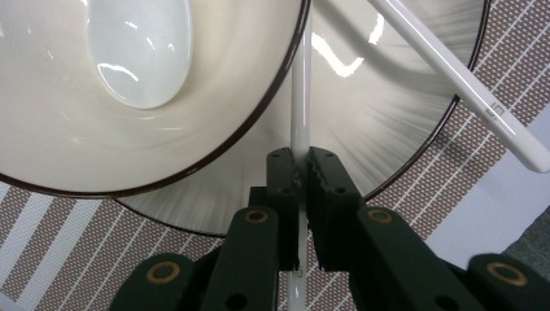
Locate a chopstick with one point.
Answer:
[298,97]

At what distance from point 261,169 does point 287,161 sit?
0.046 metres

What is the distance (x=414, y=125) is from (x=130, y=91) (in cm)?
12.4

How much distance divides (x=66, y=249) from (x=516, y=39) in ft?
0.828

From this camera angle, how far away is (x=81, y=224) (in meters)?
0.153

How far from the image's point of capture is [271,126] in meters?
0.135

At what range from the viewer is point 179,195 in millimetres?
126

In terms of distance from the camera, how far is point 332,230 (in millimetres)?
75

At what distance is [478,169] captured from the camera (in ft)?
0.459

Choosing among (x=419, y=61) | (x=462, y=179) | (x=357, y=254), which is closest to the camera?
(x=357, y=254)

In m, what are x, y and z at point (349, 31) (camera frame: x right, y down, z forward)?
(0.033, -0.054, 0.123)

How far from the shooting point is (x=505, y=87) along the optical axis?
0.434 ft

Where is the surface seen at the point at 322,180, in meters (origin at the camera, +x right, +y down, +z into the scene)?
(0.014, 0.007, 0.081)

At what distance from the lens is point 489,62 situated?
131 millimetres

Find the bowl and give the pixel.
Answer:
(101, 141)

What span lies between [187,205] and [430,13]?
0.128m

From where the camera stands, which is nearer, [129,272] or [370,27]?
[370,27]

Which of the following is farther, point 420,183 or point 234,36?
point 420,183

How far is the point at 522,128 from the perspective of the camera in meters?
0.098
